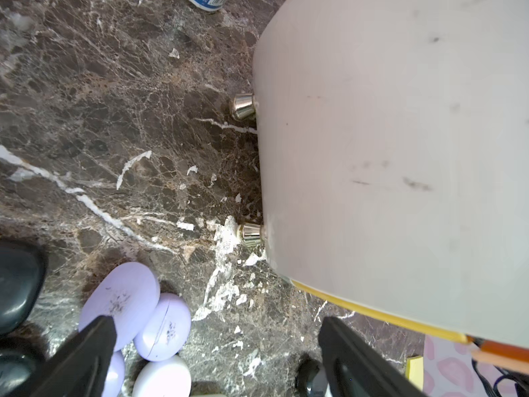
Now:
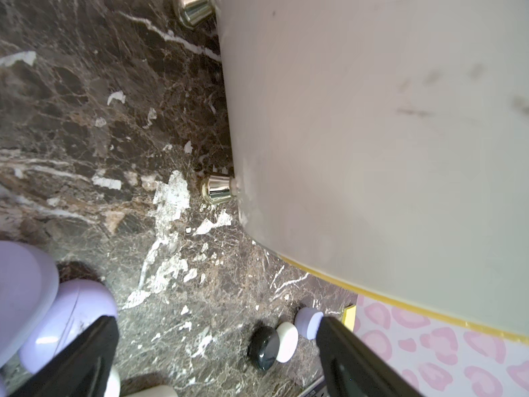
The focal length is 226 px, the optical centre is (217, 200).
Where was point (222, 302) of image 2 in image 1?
[268, 328]
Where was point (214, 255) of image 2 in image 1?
[260, 284]
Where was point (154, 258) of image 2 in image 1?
[214, 282]
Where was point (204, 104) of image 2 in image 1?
[249, 166]
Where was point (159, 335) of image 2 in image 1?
[217, 348]
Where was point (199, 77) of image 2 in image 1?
[245, 148]
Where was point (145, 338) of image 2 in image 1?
[207, 349]
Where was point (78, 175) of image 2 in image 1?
[169, 221]
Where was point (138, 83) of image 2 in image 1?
[205, 159]
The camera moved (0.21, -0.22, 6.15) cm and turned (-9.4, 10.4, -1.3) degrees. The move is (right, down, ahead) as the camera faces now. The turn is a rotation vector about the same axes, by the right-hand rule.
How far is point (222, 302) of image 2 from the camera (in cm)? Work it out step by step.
In image 1: (268, 328)
Lens distortion: small, but non-square pixels can throw off triangulation
Estimated depth ≈ 23.8 cm
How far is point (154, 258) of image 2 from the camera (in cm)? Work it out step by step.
In image 1: (214, 282)
Lens distortion: small
Without the rotation = (214, 282) rotated by (9.4, -10.4, 1.3) degrees = (172, 243)
Shift in x = 172 − 154 = 18 px
Pixels from centre = 172 − 217 = -45 px
Depth = (focal length × move right − pixels from centre × move ahead) / shift = (226 × 0.21 − (-45) × 6.15) / 18 = (47.46 − (-276.75)) / 18 = 324.21 / 18 = 18.0 cm
